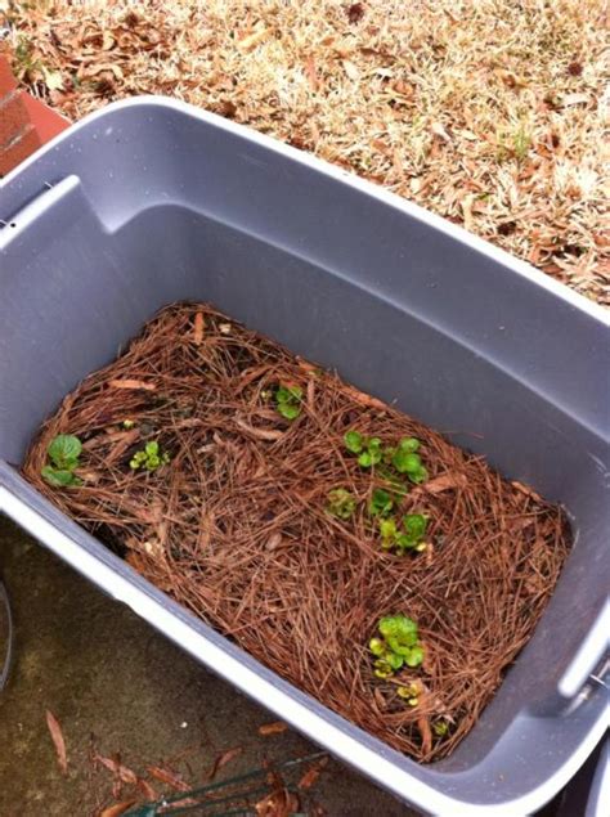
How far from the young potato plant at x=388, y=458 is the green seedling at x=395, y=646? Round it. 24 centimetres
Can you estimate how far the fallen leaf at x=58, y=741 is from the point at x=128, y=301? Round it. 54 centimetres
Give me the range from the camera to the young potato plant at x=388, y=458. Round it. 138 centimetres
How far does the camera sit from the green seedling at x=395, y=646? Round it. 127 centimetres
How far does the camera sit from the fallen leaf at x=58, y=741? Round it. 132 centimetres
